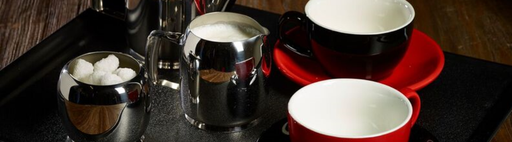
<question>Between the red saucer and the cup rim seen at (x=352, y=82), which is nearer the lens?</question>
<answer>The nearer one is the cup rim.</answer>
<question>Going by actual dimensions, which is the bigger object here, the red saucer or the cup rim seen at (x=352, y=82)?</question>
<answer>It'd be the red saucer.</answer>
